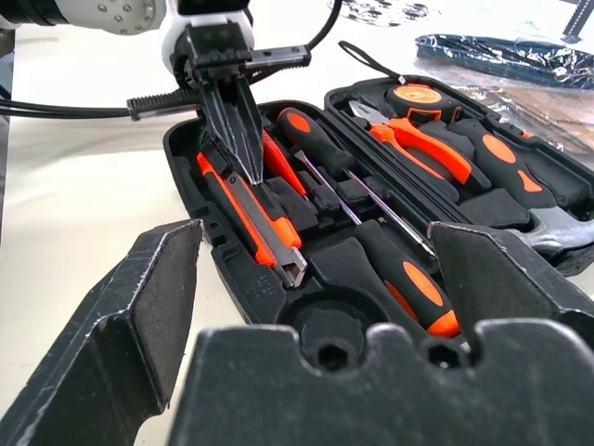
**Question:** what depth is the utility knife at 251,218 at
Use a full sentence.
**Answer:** The utility knife at 251,218 sits 234mm from the camera.

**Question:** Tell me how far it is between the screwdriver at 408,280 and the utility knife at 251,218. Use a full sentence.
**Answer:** A straight line from the screwdriver at 408,280 to the utility knife at 251,218 would be 102mm long.

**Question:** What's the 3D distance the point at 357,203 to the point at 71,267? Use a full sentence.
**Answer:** A straight line from the point at 357,203 to the point at 71,267 would be 193mm long.

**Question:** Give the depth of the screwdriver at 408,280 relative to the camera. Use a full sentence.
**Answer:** Relative to the camera, the screwdriver at 408,280 sits at a depth of 211mm.

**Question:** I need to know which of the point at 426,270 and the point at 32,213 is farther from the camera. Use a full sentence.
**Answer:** Comparing the point at 426,270 with the point at 32,213, the object at greater depth is the point at 32,213.

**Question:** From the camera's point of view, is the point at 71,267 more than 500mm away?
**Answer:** no

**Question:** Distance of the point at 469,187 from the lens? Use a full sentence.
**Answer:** The distance between the lens and the point at 469,187 is 281mm.

